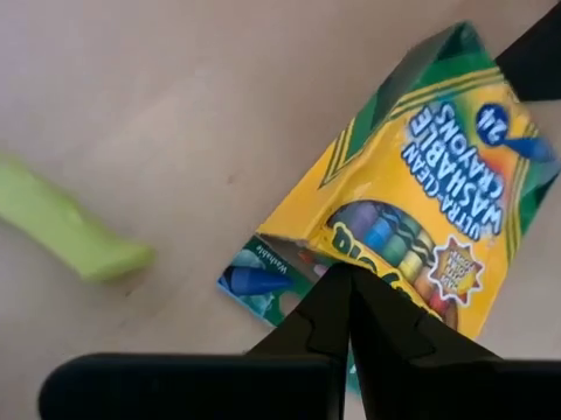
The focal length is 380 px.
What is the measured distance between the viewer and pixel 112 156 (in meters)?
0.11

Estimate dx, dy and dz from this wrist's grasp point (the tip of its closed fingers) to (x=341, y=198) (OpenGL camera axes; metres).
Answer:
(-0.002, 0.023, 0.004)

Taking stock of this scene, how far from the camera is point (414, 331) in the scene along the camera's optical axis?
6.4cm

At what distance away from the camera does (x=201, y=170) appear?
0.400 ft

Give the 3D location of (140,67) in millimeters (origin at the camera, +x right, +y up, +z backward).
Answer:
(-43, 45, -121)

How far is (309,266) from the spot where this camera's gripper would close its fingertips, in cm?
1.2

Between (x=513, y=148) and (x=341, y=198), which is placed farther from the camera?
(x=513, y=148)

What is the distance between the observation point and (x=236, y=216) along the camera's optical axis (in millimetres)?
123

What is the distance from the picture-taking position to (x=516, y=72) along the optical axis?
0.13 meters

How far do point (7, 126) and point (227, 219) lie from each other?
62mm

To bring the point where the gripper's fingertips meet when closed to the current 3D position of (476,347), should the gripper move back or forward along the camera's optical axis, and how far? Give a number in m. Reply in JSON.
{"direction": "back", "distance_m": 0.049}

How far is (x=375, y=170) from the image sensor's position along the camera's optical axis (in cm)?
10.9

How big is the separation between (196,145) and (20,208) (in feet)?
0.17

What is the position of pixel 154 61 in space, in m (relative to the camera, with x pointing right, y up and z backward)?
(-0.040, 0.047, -0.124)

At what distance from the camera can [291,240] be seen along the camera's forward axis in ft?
0.35

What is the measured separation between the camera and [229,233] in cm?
12.1

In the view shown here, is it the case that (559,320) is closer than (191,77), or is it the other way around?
(191,77)

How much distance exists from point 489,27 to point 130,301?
226mm

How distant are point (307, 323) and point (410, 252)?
2.14 inches

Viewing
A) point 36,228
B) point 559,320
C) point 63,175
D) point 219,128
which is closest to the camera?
point 36,228

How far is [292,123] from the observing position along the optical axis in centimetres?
13.9

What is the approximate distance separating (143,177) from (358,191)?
0.06m

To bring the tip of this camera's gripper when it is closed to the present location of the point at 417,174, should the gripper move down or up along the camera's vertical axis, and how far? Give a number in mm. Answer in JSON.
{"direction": "up", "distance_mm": 31}

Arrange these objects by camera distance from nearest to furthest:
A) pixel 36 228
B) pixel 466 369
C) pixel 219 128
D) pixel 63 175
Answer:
1. pixel 466 369
2. pixel 36 228
3. pixel 63 175
4. pixel 219 128

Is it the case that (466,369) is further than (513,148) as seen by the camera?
No

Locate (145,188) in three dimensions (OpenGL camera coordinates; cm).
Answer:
(-3.9, 0.6, -11.4)
